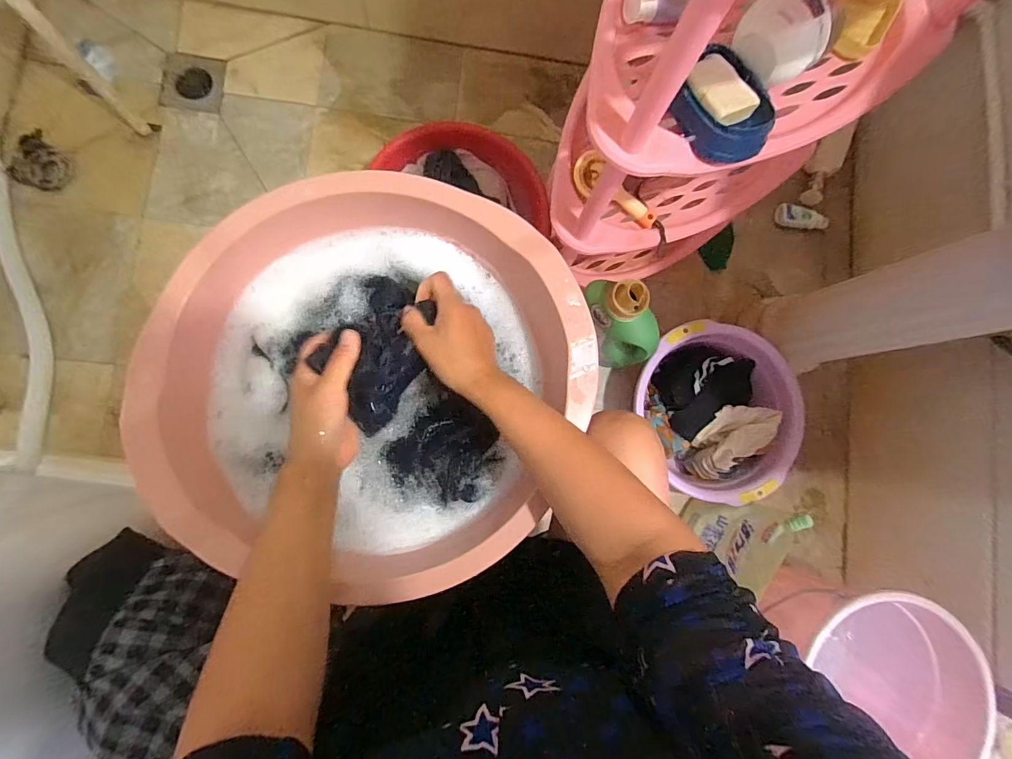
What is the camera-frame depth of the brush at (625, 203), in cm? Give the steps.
Edge pixels: (578, 157), (660, 246)
True size across the line of sight ≈ 18.3 cm
Size in pixels = √((660 - 578)² + (246 - 157)²) = 121 px
Focal length ≈ 440 px
Depth = focal length · true size / size in pixels = 440 · 18.3 / 121 = 66.5 cm
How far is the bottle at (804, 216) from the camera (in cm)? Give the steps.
Edge pixels: (773, 214), (829, 220)
True size across the line of sight ≈ 12.7 cm
Size in pixels = √((829 - 773)² + (220 - 214)²) = 56 px
Depth = focal length · true size / size in pixels = 440 · 12.7 / 56 = 99.8 cm
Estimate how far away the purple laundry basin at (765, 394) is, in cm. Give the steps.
Edge pixels: (718, 322), (719, 504)
True size across the line of sight ≈ 37.0 cm
Size in pixels = √((719 - 718)² + (504 - 322)²) = 182 px
Depth = focal length · true size / size in pixels = 440 · 37.0 / 182 = 89.5 cm
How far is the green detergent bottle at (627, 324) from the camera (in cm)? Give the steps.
Edge pixels: (610, 281), (630, 367)
True size across the line of sight ≈ 16.0 cm
Size in pixels = √((630 - 610)² + (367 - 281)²) = 88 px
Depth = focal length · true size / size in pixels = 440 · 16.0 / 88 = 80.0 cm
